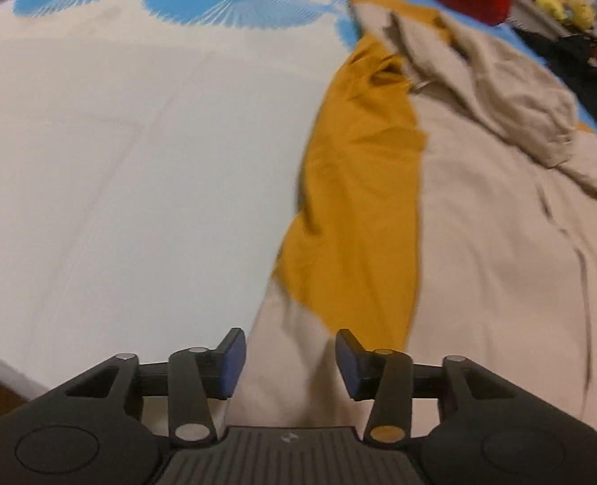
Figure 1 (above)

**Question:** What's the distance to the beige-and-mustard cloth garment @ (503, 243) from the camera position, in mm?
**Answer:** 265mm

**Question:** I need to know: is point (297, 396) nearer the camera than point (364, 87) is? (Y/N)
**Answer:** Y

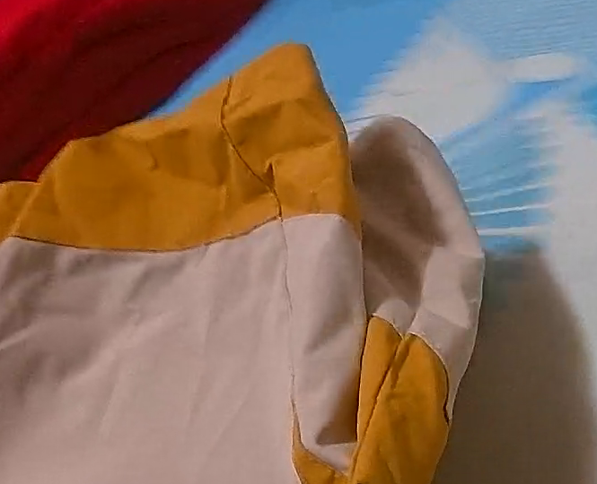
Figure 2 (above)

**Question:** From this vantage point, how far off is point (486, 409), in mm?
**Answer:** 240mm

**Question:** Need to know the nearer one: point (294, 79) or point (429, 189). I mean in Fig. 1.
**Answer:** point (429, 189)

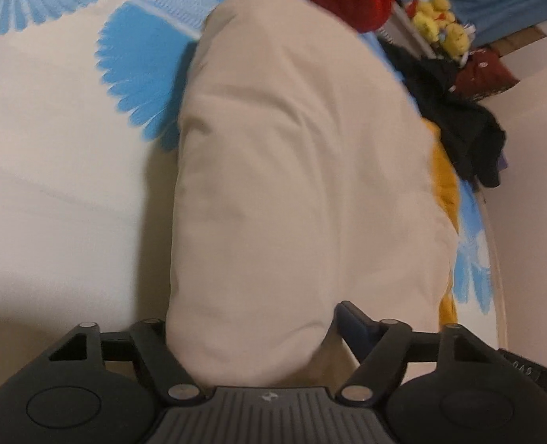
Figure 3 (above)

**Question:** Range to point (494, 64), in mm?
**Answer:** 1071mm

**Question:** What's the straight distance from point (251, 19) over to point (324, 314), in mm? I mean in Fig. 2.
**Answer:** 704mm

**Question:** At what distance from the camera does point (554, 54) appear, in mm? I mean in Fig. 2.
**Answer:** 382mm

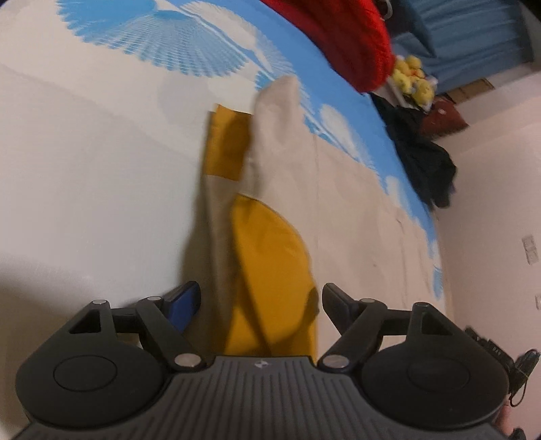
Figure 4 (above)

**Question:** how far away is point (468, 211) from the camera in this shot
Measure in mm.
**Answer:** 1314mm

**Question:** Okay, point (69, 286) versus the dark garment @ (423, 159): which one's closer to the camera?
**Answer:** point (69, 286)

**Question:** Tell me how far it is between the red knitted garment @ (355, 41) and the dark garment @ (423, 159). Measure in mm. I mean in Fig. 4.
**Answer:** 714mm

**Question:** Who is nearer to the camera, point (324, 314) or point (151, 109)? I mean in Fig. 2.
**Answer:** point (324, 314)

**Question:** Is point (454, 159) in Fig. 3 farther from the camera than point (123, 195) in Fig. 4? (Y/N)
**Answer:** Y

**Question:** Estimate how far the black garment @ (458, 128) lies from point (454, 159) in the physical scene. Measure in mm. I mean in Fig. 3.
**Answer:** 113mm

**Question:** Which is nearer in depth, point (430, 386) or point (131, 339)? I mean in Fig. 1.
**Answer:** point (430, 386)

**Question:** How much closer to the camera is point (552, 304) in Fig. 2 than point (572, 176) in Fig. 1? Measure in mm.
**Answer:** 139mm

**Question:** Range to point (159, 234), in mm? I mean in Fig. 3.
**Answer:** 140mm

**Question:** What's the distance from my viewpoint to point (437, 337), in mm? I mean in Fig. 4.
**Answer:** 61mm

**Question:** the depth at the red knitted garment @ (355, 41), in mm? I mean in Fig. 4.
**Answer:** 546mm

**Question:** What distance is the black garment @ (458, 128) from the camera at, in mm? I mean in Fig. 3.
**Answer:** 841mm

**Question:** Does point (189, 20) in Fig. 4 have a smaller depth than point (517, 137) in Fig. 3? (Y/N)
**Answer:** Y

